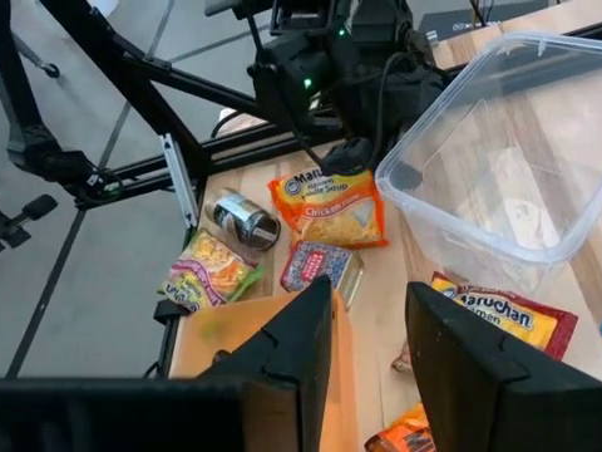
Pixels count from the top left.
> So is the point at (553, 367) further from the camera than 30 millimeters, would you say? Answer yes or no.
Yes.
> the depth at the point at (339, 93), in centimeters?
44.4 centimeters.
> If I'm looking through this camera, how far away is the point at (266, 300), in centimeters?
46.9 centimeters.
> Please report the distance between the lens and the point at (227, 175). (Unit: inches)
28.5 inches.
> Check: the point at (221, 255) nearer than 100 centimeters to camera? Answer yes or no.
Yes.
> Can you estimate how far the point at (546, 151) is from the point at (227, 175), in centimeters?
49.8 centimeters.
